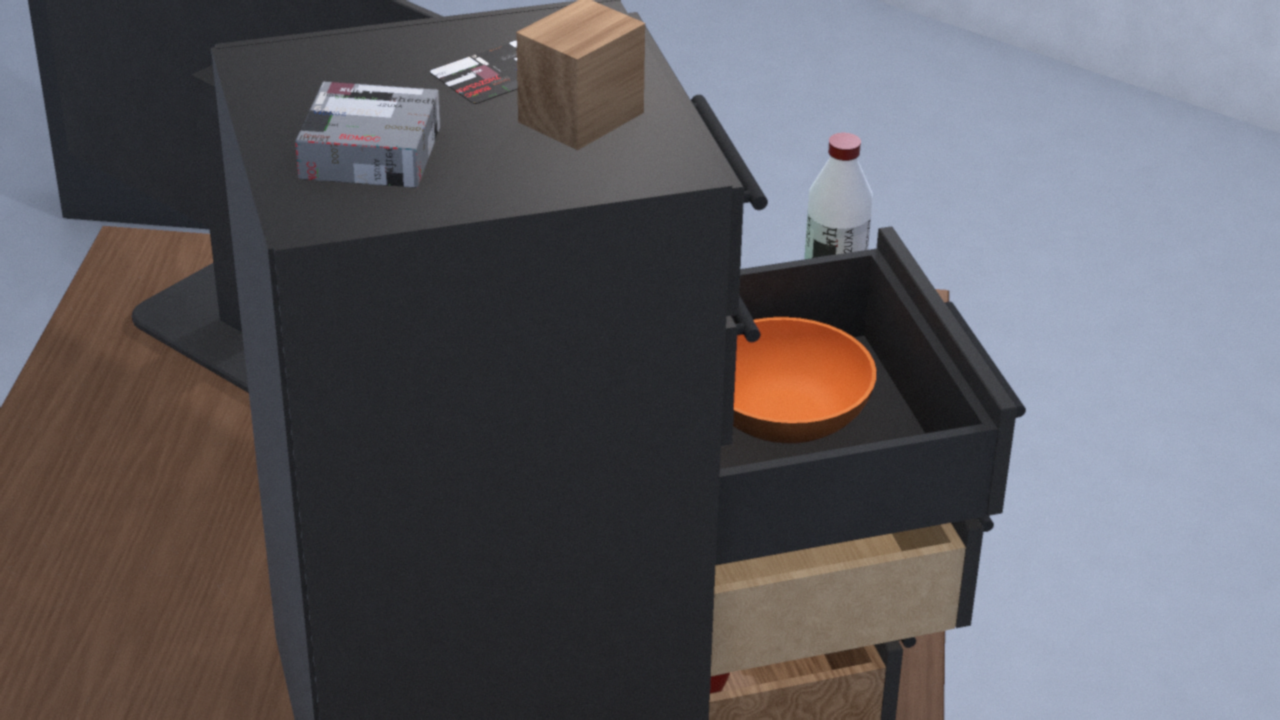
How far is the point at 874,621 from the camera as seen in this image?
66.89 inches

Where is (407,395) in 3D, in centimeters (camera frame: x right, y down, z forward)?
(-14.6, 2.2, 144.3)

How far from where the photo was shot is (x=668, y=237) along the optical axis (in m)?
1.428

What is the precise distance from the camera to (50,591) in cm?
191.7

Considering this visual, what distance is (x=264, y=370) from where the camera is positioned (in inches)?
60.38

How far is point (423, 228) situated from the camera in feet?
4.511

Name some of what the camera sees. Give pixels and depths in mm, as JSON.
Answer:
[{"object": "block", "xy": [580, 73], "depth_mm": 1421}]

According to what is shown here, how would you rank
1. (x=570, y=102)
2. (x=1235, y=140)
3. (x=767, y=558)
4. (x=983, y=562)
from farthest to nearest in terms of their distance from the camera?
(x=1235, y=140) > (x=983, y=562) > (x=767, y=558) > (x=570, y=102)

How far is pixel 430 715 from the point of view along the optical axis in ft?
5.284

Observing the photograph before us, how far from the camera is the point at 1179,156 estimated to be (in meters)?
4.201

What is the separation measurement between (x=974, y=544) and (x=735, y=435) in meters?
0.198

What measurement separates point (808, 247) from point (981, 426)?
611mm

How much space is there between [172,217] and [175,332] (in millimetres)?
1798

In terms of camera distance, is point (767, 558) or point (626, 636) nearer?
point (626, 636)

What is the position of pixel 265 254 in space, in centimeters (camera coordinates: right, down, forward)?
(-22.5, -6.3, 137.7)

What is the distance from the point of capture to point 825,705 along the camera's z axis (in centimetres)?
173.8

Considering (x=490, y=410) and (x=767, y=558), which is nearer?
(x=490, y=410)

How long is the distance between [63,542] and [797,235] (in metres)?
2.177
